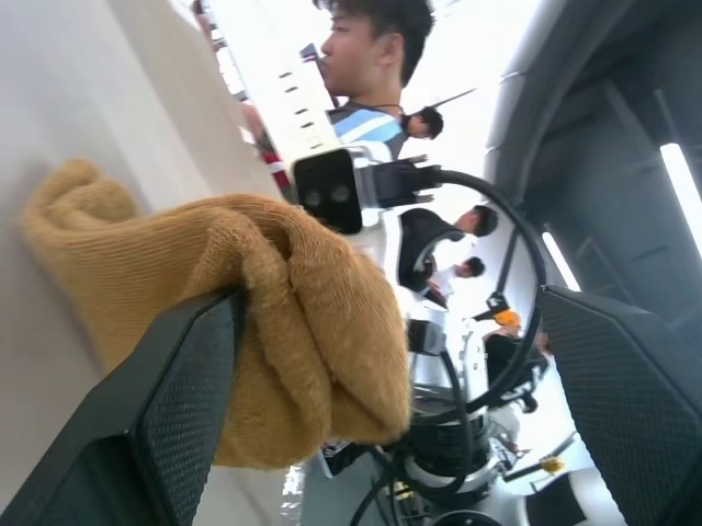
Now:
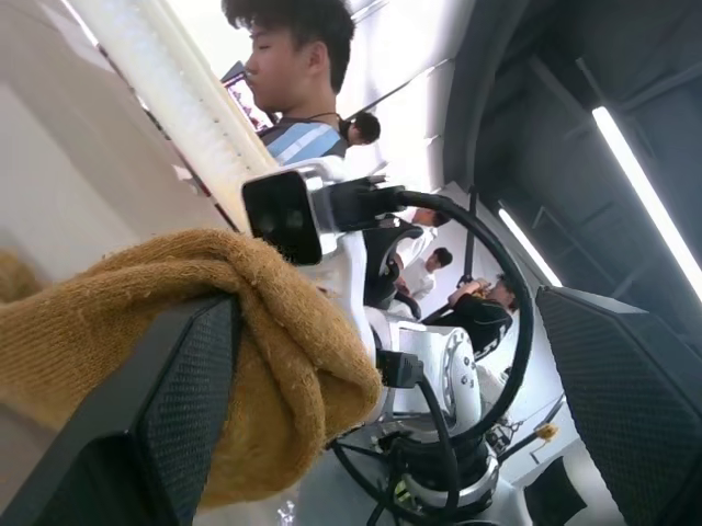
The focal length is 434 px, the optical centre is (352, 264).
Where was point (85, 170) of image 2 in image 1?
[168, 115]
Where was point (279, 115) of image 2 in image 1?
[343, 99]
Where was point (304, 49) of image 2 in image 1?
[380, 38]
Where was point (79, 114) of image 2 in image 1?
[169, 66]
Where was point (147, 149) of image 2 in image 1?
[219, 110]
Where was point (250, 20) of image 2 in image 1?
[333, 2]
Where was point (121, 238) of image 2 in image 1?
[190, 180]
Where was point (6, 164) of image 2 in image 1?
[111, 95]
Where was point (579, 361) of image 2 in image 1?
on the gripper
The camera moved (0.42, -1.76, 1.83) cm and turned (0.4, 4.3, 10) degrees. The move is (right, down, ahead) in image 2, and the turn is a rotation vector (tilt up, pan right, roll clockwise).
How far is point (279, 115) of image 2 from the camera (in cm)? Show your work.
Same point in image 1: (343, 99)
Lens distortion: small
Corrected for the turn = (343, 99) rotated by (-0.4, -4.3, -10) degrees = (282, 108)
Shift in y = 108 - 115 = -7 px, too small to triangulate
Depth: about 91.3 cm
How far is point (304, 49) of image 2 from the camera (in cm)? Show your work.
Same point in image 1: (380, 38)
Lens distortion: small
Corrected for the turn = (380, 38) rotated by (-0.4, -4.3, -10) degrees = (308, 43)
Shift in y = 43 - 49 = -6 px, too small to triangulate
Depth: about 87.0 cm
